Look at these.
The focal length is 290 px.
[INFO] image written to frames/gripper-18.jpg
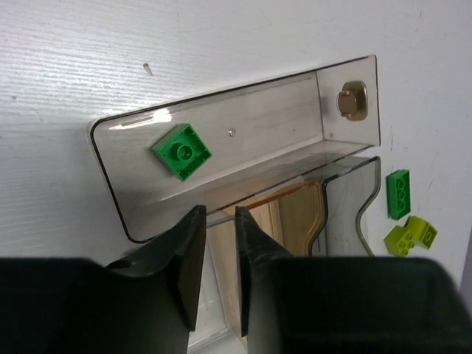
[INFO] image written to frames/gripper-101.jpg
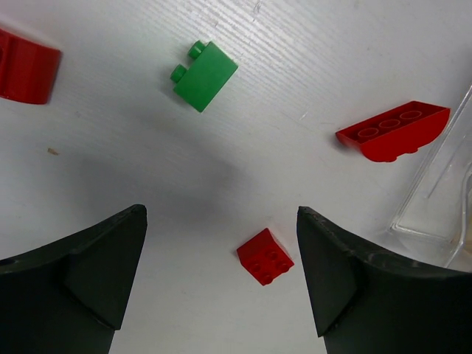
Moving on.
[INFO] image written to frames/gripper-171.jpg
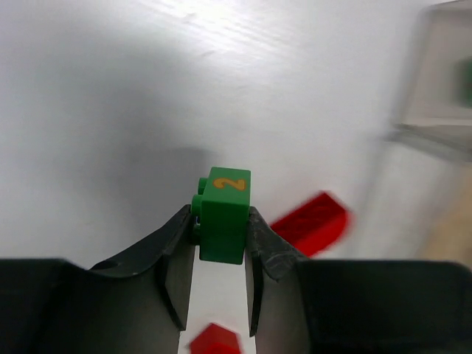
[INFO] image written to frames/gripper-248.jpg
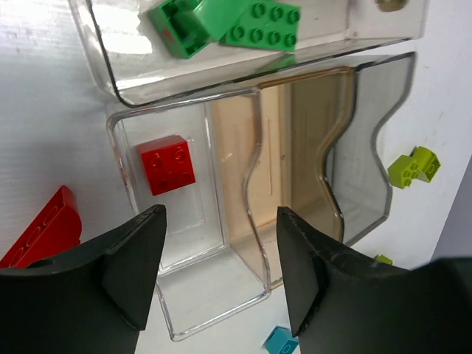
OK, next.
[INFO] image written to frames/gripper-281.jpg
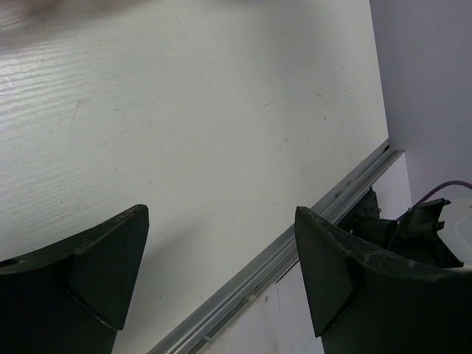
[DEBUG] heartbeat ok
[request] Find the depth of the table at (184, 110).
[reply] Around 263mm.
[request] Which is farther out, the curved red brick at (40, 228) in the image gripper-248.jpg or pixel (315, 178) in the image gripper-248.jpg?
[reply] Pixel (315, 178) in the image gripper-248.jpg.
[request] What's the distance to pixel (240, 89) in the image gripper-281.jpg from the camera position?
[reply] Around 309mm.
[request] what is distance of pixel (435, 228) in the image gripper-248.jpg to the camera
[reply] Around 550mm.
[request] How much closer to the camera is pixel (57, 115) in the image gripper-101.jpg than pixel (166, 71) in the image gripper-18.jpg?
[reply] 49mm.
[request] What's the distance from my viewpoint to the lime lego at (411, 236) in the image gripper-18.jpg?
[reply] Around 396mm.
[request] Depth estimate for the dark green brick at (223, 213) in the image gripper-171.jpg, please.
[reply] Around 118mm.
